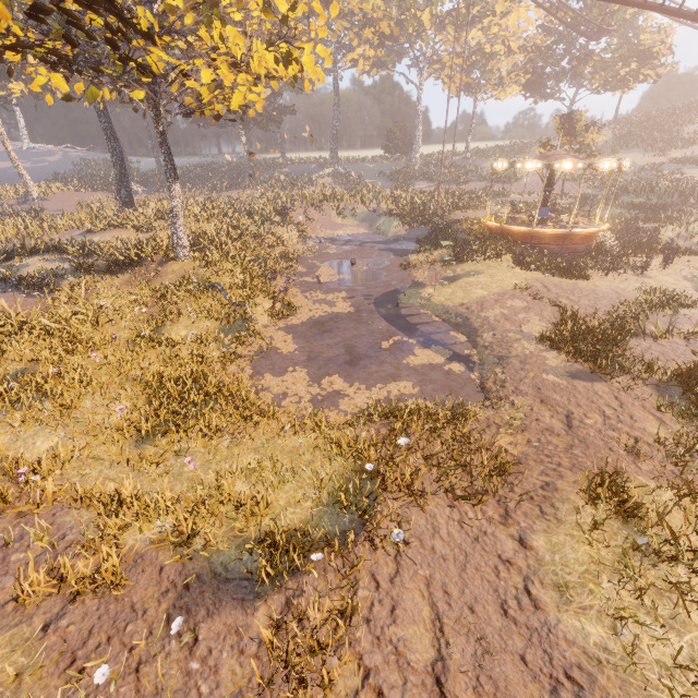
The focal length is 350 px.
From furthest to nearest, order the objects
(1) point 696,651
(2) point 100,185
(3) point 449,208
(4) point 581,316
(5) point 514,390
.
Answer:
(2) point 100,185 > (3) point 449,208 > (4) point 581,316 > (5) point 514,390 > (1) point 696,651

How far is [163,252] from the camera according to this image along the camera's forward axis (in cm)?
1814

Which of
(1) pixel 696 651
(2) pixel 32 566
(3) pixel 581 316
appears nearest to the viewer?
(1) pixel 696 651

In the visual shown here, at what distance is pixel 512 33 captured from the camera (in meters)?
48.2

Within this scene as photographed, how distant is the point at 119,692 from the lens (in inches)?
154

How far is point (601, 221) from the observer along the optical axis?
23672 millimetres

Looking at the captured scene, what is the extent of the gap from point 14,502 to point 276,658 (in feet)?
20.0

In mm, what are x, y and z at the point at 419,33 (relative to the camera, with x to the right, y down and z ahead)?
(9694, -43510, 48094)

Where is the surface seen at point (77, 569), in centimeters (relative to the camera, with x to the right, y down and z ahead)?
(-412, 336, 530)

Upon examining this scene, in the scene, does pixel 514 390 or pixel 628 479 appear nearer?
pixel 628 479

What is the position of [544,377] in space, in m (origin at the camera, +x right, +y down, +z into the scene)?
(5.31, 0.78, 9.46)

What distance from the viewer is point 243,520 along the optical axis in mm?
5496

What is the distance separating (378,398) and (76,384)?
8.15 m

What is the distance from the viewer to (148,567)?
17.0 feet

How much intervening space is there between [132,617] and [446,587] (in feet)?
14.0

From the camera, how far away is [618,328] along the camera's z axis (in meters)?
11.5

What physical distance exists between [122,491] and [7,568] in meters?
1.74

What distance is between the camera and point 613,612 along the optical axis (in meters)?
4.36

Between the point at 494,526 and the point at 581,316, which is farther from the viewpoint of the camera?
the point at 581,316

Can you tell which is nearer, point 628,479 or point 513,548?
point 513,548

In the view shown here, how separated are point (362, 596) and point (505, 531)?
8.53ft

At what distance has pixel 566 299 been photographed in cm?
1462

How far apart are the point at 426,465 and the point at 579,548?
260 cm
